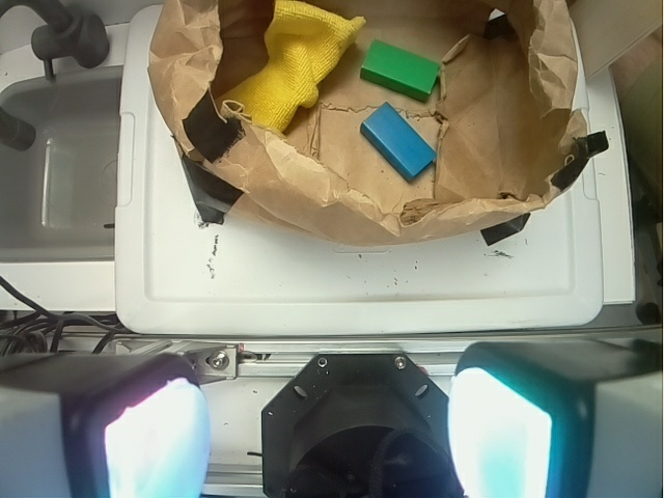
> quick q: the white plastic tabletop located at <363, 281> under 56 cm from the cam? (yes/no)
Yes.
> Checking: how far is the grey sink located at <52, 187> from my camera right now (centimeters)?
Roughly 34.2 cm.
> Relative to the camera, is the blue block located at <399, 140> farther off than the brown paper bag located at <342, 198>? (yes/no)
Yes.
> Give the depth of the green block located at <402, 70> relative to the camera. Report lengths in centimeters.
Roughly 27.3 cm.
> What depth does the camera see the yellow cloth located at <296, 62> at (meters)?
Roughly 0.253 m.
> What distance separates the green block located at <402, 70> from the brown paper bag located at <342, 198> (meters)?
Roughly 0.183 m.
